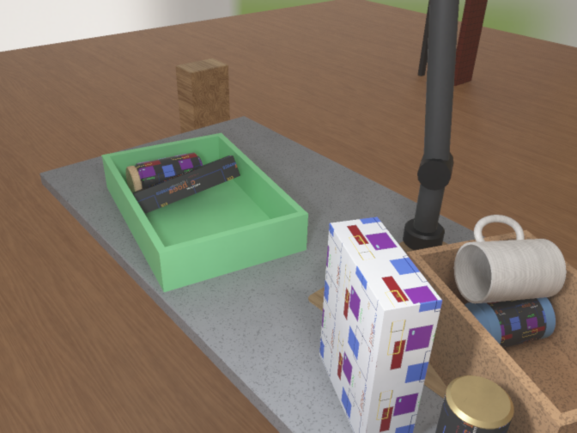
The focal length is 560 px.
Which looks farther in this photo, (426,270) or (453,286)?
(453,286)

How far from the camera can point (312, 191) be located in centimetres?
116.5

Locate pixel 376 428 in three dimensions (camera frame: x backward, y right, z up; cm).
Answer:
(-62.3, 9.8, -23.7)

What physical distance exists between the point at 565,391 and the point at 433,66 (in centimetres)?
48.5

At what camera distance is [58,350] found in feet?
5.442

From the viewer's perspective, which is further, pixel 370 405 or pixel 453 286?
pixel 453 286

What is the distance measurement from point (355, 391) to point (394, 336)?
0.125 meters

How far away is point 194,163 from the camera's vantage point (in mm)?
1109

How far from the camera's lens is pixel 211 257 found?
0.887 metres

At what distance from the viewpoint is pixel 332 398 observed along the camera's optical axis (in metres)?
0.707

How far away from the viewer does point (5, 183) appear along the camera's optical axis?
252.3 centimetres

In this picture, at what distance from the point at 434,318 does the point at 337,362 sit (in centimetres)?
18.4

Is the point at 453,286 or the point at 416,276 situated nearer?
the point at 416,276

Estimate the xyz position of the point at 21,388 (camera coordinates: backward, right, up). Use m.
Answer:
(-1.535, -0.743, -0.478)

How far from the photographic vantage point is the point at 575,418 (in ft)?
1.784

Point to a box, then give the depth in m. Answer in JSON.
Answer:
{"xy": [376, 326], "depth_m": 0.552}

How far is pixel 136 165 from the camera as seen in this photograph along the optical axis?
42.57 inches

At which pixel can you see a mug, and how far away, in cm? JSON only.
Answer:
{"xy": [508, 265], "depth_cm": 70.1}

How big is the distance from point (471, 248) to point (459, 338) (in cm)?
13.5
